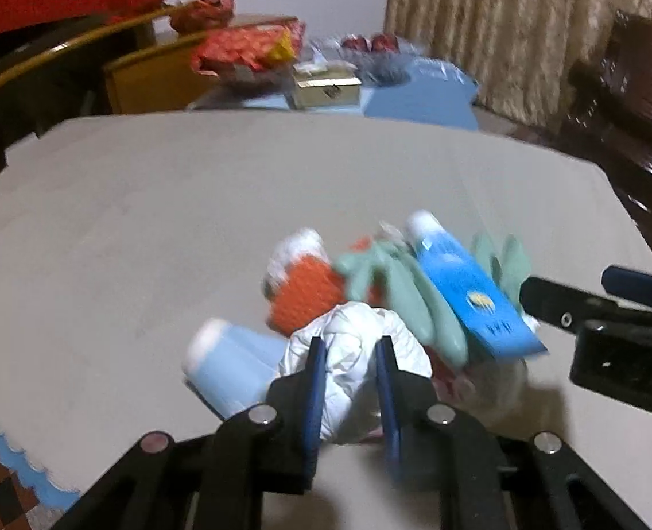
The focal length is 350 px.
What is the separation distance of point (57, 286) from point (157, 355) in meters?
0.17

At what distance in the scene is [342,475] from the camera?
0.645 ft

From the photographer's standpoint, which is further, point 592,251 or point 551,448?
point 592,251

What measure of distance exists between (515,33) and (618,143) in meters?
1.12

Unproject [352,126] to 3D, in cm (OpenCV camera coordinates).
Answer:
(4.1, -22.3, 53.6)

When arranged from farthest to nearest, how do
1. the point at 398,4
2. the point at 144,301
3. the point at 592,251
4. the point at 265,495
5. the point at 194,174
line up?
the point at 398,4
the point at 194,174
the point at 592,251
the point at 144,301
the point at 265,495

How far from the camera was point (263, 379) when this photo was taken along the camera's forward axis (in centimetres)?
21.2

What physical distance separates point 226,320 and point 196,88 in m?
1.15

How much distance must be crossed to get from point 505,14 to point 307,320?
2330mm

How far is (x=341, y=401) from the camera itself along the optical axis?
114mm

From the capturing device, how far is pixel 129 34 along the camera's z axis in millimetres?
864

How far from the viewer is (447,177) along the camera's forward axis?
0.43m

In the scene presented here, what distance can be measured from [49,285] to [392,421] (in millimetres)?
403

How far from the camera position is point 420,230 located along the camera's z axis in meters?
0.25

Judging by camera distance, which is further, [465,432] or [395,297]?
[395,297]

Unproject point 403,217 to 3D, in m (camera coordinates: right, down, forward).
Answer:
(0.083, -0.052, 0.374)

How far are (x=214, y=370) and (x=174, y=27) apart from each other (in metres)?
1.43

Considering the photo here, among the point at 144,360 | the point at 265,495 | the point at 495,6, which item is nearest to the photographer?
the point at 265,495

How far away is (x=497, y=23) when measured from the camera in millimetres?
1628

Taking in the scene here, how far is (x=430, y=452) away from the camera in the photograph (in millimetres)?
66

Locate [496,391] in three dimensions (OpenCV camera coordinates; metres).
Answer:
(0.091, 0.069, 0.166)

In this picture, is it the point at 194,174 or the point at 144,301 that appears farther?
the point at 194,174

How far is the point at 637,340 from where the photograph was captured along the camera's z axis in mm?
68
